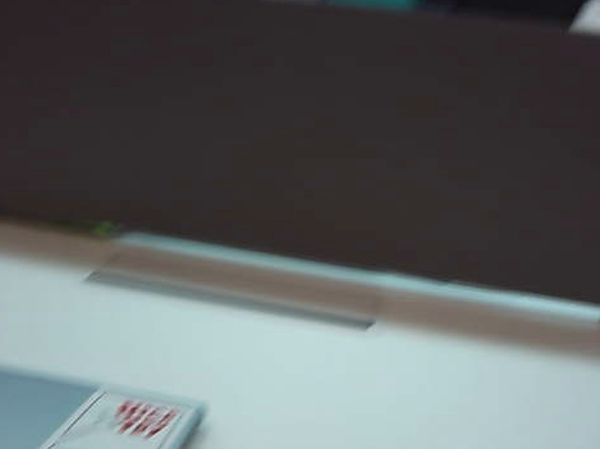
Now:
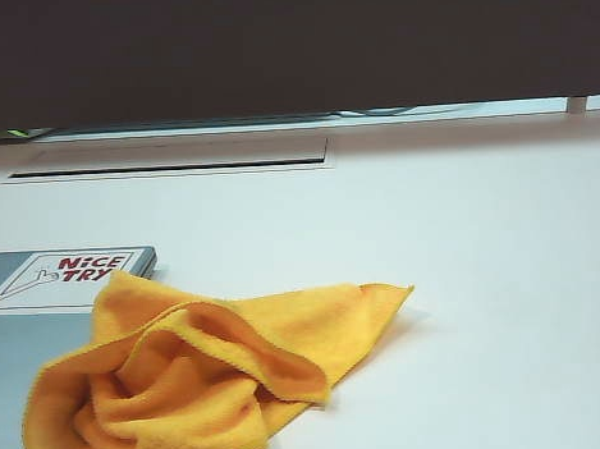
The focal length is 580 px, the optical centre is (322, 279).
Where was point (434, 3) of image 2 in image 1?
[497, 206]
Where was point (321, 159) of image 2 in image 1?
[369, 323]
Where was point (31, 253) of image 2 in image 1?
[95, 390]
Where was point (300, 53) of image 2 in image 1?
[368, 220]
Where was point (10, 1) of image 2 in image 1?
[126, 127]
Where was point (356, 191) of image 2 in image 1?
[394, 373]
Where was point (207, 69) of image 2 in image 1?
[283, 216]
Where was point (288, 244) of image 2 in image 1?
[324, 425]
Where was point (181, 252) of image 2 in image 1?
[226, 410]
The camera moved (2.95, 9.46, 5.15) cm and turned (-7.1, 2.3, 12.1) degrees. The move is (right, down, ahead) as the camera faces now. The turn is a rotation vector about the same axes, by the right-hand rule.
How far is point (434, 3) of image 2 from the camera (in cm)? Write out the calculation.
In image 1: (497, 206)
Lens distortion: small
With the camera's turn undone = (497, 206) rotated by (7.1, -2.3, -12.1) degrees = (449, 100)
Disparity in y = 100 - 3 = 97 px
Pixels from centre = 100 - 279 = -179 px
Depth = (focal length * move down - pixels from centre * move ahead) / disparity = (580 * 9.46 - (-179) * 5.15) / 97 = (5486.8 - (-921.85)) / 97 = 6408.65 / 97 = 66.1 cm
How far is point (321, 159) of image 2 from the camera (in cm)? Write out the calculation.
In image 1: (369, 323)
Lens distortion: small
With the camera's turn undone = (369, 323) rotated by (7.1, -2.3, -12.1) degrees = (346, 243)
Disparity in y = 243 - 159 = 84 px
Pixels from centre = 243 - 279 = -36 px
Depth = (focal length * move down - pixels from centre * move ahead) / disparity = (580 * 9.46 - (-36) * 5.15) / 84 = (5486.8 - (-185.4)) / 84 = 5672.2 / 84 = 67.5 cm
